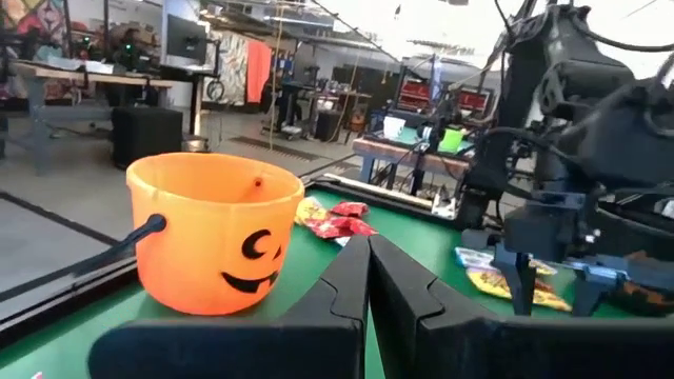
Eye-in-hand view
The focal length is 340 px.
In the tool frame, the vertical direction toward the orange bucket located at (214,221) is down.
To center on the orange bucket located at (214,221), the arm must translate left.
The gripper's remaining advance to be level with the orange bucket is 16.2 centimetres.
